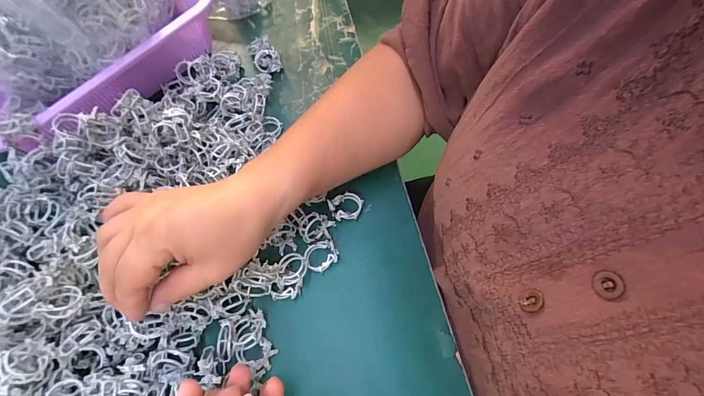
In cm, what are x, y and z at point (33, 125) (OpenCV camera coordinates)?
(-27.3, -6.2, 29.0)

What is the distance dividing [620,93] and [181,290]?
10.53 inches

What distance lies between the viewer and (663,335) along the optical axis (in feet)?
0.468

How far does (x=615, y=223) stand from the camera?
162mm

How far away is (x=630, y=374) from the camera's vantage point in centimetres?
14.7

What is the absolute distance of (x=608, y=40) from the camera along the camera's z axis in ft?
0.530

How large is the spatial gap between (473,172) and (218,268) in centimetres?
17.4

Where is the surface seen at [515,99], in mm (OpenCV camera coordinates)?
(91, -55, 194)

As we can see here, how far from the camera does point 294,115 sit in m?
0.376

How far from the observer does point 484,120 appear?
215 mm

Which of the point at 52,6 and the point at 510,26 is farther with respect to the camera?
the point at 52,6

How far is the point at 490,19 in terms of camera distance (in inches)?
8.83

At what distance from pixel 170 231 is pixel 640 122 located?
242 mm

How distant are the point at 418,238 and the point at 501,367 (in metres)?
0.127

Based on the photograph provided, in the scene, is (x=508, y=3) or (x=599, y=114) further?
(x=508, y=3)

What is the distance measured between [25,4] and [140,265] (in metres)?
0.300

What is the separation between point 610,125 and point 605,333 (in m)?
0.097

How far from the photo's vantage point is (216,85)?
1.181 feet

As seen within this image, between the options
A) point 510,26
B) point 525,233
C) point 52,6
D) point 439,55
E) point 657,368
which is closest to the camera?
point 657,368

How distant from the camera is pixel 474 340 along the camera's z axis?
25.4 cm

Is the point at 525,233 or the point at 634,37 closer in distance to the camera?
the point at 634,37

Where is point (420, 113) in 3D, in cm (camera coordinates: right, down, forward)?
(6.0, -7.4, 30.7)

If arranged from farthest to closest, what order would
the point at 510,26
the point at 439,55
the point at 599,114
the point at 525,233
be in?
the point at 439,55, the point at 510,26, the point at 525,233, the point at 599,114
